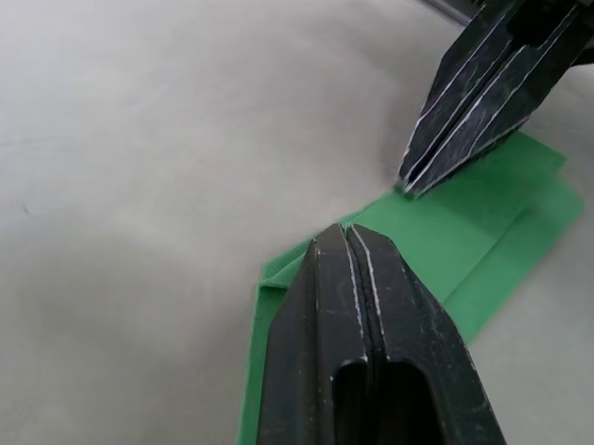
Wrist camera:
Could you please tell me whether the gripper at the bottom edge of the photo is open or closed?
Closed
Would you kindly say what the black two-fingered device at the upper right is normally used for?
Gripping and holding objects
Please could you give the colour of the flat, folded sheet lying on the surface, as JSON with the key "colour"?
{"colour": "green"}
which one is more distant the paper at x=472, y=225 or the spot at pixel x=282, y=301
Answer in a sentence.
The farther one is the paper at x=472, y=225.
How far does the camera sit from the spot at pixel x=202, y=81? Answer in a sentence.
It's about 13 cm away.
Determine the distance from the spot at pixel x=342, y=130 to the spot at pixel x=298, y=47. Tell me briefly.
roughly 4 cm
